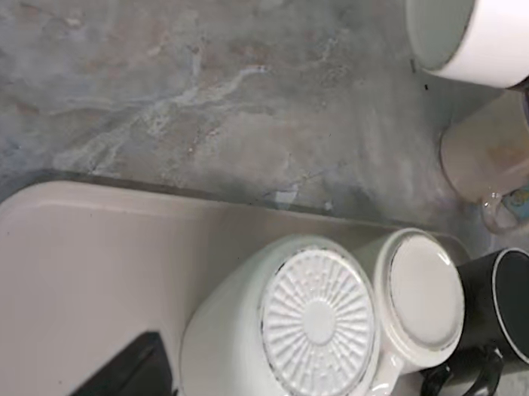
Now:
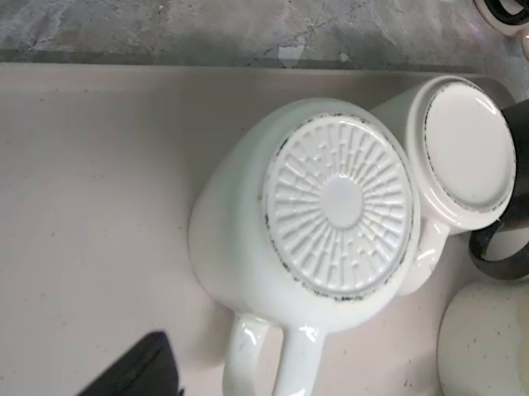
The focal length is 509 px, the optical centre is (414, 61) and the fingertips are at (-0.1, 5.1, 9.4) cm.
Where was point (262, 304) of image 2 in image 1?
out of view
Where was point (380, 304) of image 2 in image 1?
out of view
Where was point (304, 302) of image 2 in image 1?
out of view
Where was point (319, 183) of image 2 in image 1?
[303, 302]
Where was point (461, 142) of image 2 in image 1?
[419, 287]
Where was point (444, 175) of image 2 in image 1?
[402, 312]
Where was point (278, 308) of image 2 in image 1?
out of view
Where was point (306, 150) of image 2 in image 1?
[296, 274]
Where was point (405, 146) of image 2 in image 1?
[373, 284]
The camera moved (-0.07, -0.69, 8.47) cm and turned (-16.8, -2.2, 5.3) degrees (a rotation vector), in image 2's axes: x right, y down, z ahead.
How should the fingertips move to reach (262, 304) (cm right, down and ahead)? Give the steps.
In image 1: out of view, so can't triangulate
Estimated depth ≈ 19.3 cm
Right of the camera ≈ -5.8 cm
Down from the camera ≈ 8.6 cm
Offset = (right, down, depth) - fingertips = (-5.8, 8.6, 19.3) - (-0.1, 5.1, 9.4) = (-5.7, 3.5, 9.9) cm
Between the fingers? no
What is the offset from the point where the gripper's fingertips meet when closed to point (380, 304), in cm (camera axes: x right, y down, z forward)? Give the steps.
In image 1: out of view, so can't triangulate
Estimated depth ≈ 21.5 cm
Right of the camera ≈ -1.4 cm
Down from the camera ≈ 9.6 cm
Offset = (right, down, depth) - fingertips = (-1.4, 9.6, 21.5) - (-0.1, 5.1, 9.4) = (-1.3, 4.5, 12.1) cm
Between the fingers? no
